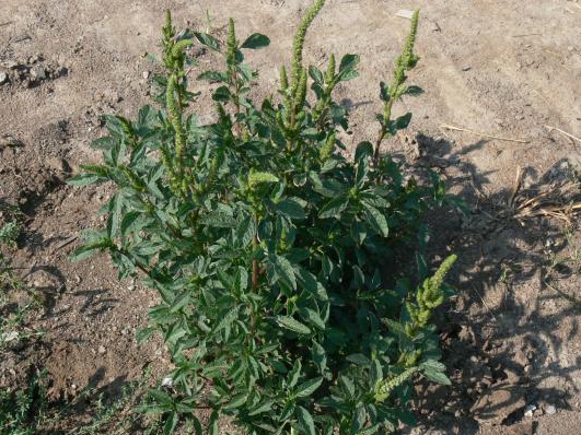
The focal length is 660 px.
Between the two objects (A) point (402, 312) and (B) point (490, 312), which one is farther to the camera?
(B) point (490, 312)

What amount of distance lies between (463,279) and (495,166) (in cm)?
90

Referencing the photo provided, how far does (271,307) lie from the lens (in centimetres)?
282

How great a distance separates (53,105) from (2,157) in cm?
59

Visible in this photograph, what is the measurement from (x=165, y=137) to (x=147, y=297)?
1426 mm

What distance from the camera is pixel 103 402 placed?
3.42 m

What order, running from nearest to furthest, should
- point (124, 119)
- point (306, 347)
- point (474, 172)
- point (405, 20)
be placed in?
point (124, 119) < point (306, 347) < point (474, 172) < point (405, 20)

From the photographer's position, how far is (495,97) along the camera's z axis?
181 inches

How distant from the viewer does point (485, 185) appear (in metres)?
4.16

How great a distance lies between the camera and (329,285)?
3150mm

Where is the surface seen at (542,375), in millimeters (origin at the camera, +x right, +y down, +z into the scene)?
(1308, 822, 3475)

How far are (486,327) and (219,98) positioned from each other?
6.22 ft

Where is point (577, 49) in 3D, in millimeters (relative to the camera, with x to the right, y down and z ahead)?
(2101, -1231, 4884)

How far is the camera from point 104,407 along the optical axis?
336cm

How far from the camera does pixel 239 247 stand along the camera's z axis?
2.41m

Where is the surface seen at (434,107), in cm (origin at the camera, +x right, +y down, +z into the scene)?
(99, -76, 456)

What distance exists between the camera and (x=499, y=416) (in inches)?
131

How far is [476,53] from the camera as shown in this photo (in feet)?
16.0

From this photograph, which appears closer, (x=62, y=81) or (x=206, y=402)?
(x=206, y=402)

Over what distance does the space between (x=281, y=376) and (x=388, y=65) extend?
8.67ft

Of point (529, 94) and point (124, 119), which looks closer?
point (124, 119)

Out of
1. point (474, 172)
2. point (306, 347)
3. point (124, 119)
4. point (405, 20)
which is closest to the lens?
point (124, 119)

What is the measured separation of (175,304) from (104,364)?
1.07m
